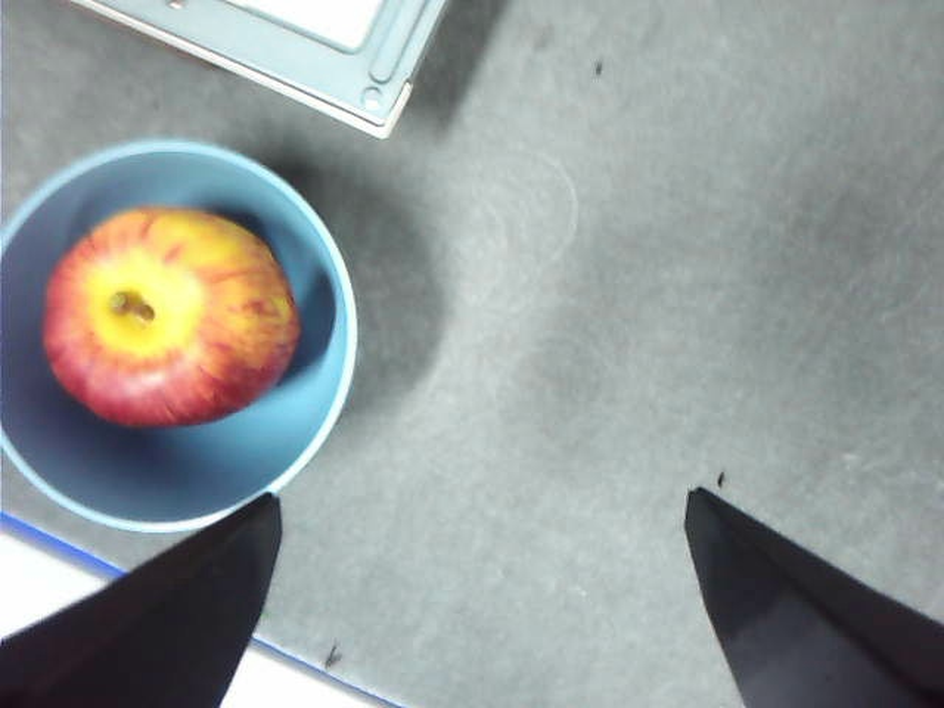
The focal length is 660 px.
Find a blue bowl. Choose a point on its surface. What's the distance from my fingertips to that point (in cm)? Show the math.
Where the fingertips would meet: at (489, 511), depth: about 12.3 cm
Blue bowl: at (126, 478), depth: about 22.4 cm
Ahead = object depth - fingertip depth = 22.4 - 12.3 = 10.1 cm
Right of the fingertips: about -12.1 cm
Down from the fingertips: about 1.3 cm
Total distance = sqrt(ahead^2 + right^2 + down^2) = sqrt(10.1^2 + (-12.1)^2 + 1.3^2) = 15.8 cm
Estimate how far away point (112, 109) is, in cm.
26.8
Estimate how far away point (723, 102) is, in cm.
26.3
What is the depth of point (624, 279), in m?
0.26
